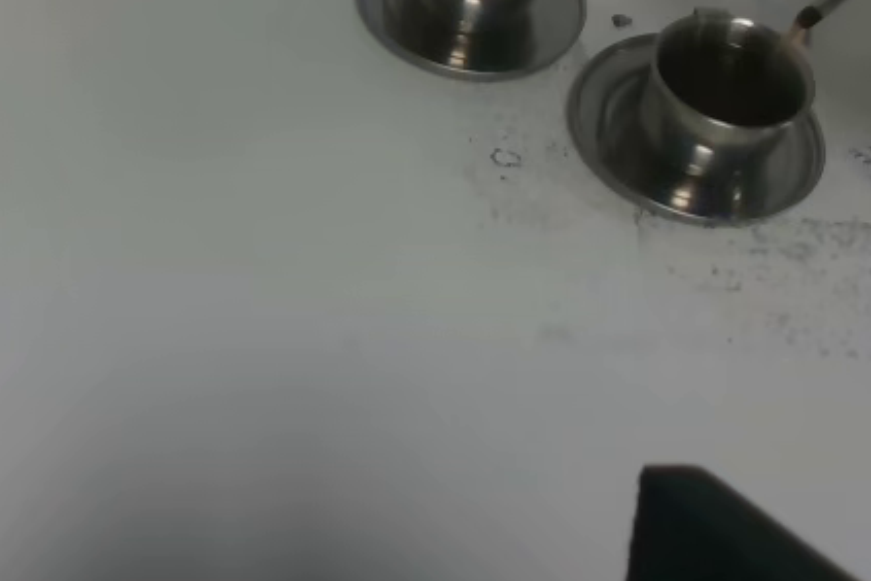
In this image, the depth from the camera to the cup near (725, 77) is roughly 465 millimeters.
